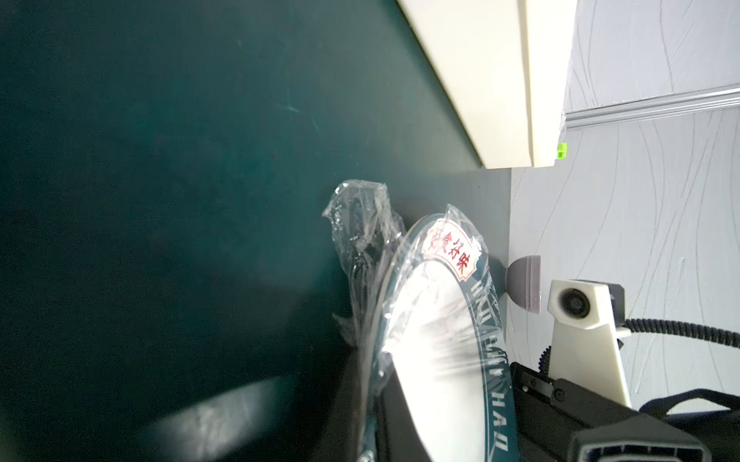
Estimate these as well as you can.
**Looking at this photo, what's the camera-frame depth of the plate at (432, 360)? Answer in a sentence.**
From the viewpoint of this photo, the plate at (432, 360) is 14.4 centimeters away.

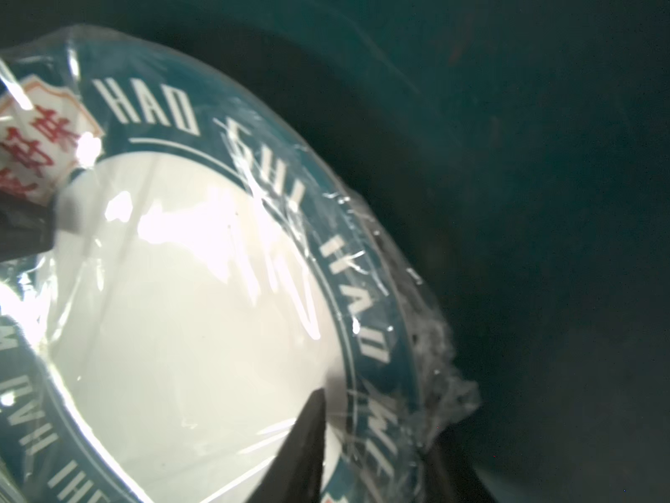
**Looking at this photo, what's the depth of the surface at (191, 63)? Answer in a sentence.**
From the viewpoint of this photo, the surface at (191, 63) is 7.4 centimeters away.

